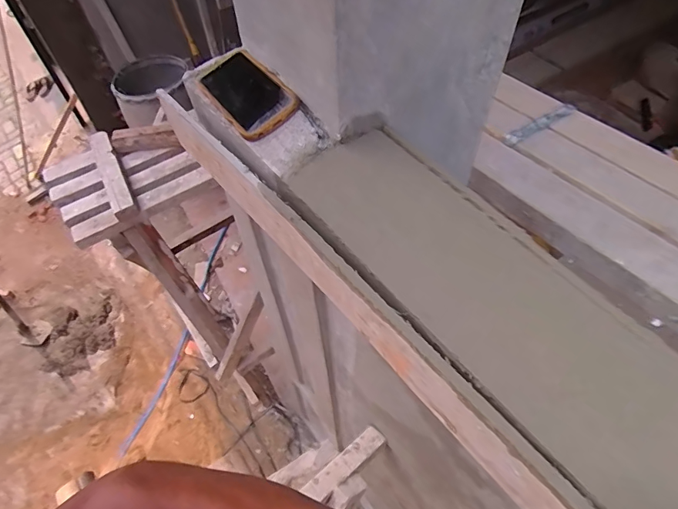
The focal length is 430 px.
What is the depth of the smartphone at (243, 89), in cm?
54.2
